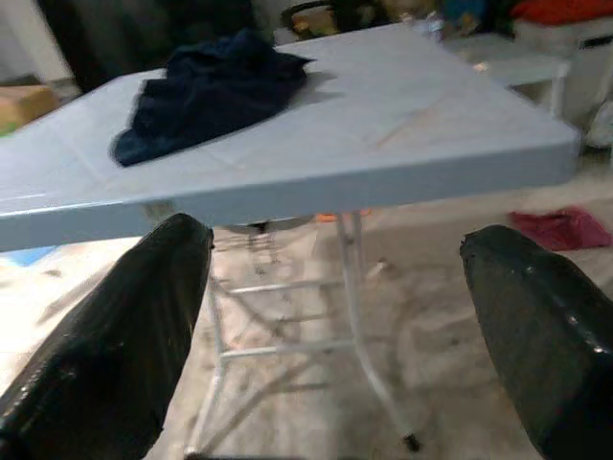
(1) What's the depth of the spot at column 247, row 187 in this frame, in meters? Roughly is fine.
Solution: 0.34m
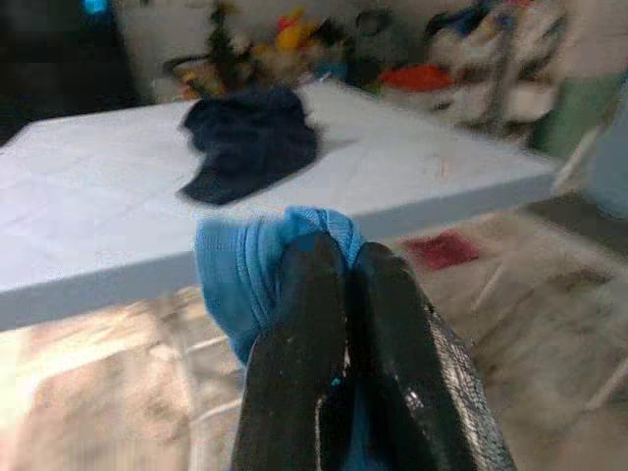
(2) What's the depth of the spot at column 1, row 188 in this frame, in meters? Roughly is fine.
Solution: 0.52m
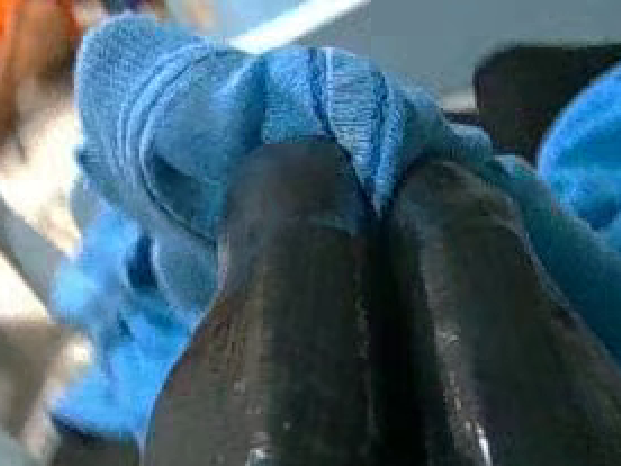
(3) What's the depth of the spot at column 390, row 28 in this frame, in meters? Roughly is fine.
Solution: 0.45m
